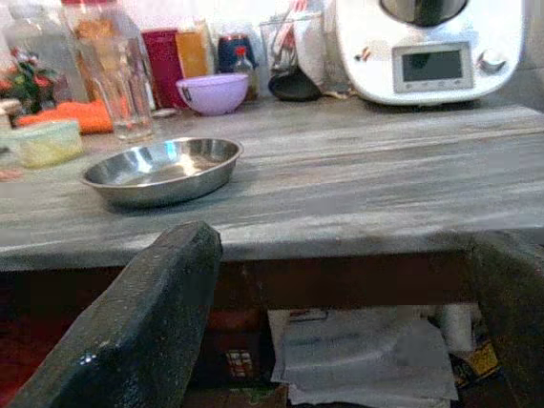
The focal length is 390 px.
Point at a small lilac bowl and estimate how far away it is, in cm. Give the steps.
Position in the image: (215, 94)
Edge pixels: (183, 98), (246, 91)
Size in the image = √((246 − 183)² + (98 − 91)²) = 63 px
Physical size ≈ 12.0 cm
Depth = focal length × physical size / size in the image = 390 × 12.0 / 63 = 74.3 cm
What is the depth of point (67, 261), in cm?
30.2
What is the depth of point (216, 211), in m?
0.336
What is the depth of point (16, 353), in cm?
56.6
